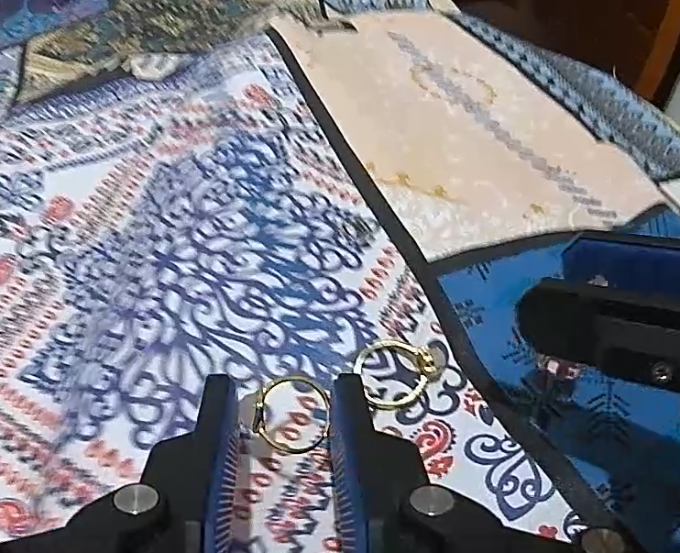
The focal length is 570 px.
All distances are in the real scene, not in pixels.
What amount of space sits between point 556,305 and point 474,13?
6.956 feet

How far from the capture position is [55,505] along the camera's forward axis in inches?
4.72

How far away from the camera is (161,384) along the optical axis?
143 millimetres

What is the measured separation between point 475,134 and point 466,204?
80mm

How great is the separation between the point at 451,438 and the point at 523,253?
79 millimetres

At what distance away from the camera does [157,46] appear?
34.5 centimetres

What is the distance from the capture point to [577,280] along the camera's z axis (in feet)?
0.476

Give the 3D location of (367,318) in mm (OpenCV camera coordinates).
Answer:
(8, 12, 166)

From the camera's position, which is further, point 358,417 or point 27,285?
point 27,285

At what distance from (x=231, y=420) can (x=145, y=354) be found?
4.8 centimetres

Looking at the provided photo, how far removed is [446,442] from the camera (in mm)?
140

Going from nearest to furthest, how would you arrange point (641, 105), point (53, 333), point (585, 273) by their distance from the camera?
point (585, 273) → point (53, 333) → point (641, 105)

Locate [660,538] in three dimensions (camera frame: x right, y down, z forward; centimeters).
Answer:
(7.5, 6.0, 10.4)

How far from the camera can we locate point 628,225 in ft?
0.719

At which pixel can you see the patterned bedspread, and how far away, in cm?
(194, 248), 17.3 cm

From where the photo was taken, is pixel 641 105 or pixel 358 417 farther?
pixel 641 105

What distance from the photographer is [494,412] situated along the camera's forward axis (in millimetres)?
146

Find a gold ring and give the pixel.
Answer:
(290, 415)

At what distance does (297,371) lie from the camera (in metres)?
0.152
